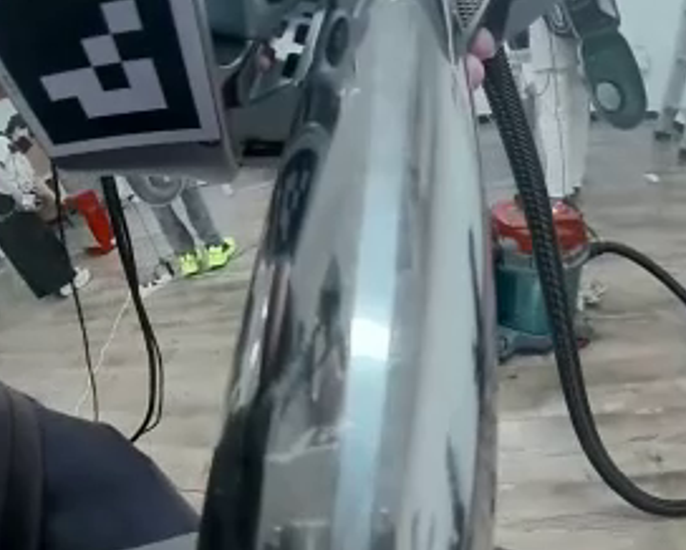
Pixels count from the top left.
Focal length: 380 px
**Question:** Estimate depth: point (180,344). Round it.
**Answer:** about 1.6 metres

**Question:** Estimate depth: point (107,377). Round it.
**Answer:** about 1.5 metres

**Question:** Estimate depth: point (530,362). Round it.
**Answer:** about 1.1 metres

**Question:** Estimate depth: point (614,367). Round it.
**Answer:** about 1.0 metres

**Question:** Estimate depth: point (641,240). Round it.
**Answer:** about 1.6 metres

